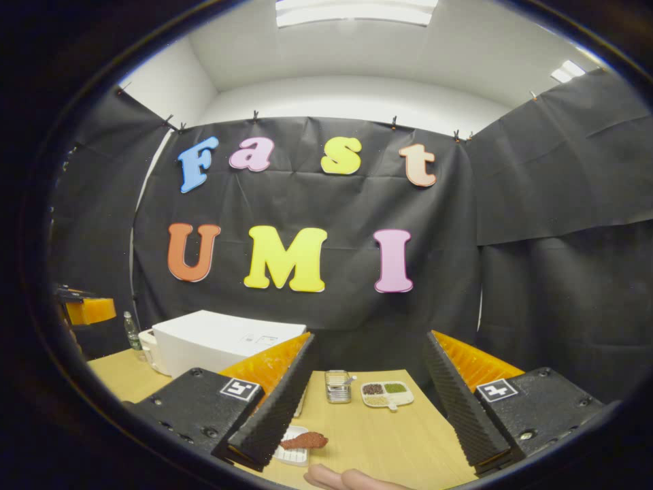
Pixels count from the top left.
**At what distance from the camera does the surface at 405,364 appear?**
80.1cm

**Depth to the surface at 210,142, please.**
98.0cm

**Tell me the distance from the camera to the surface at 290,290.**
90.7cm

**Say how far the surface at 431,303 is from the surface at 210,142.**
148.5cm

